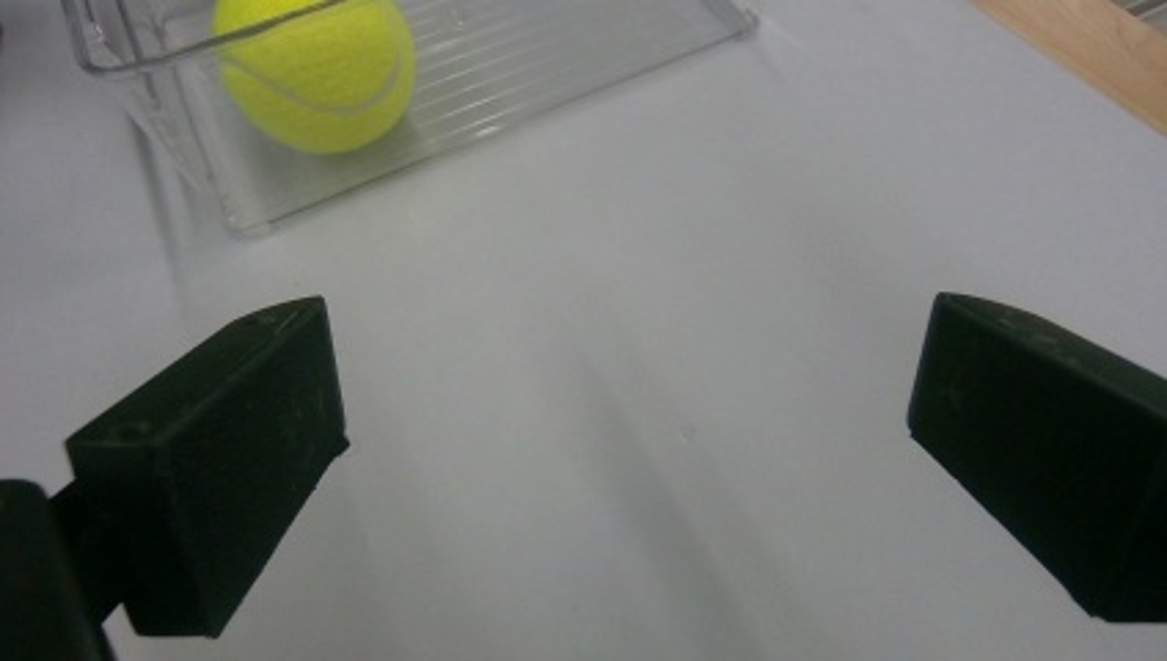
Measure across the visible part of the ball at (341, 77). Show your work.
Physical span ≈ 6.2 cm
Endpoints: (221, 77), (414, 77)
Span in the image = 414 − 221 = 193 px
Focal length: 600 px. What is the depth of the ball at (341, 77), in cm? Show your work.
Distance from the camera = focal length × physical span ÷ span in the image = 600 × 6.2 ÷ 193 = 19.3 cm
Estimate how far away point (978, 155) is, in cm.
24.9
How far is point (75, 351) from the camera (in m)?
0.207
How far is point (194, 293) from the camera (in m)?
0.218
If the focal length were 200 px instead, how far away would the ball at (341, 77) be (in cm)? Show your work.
Distance from the camera = focal length × physical span ÷ span in the image = 200 × 6.2 ÷ 193 = 6.4 cm
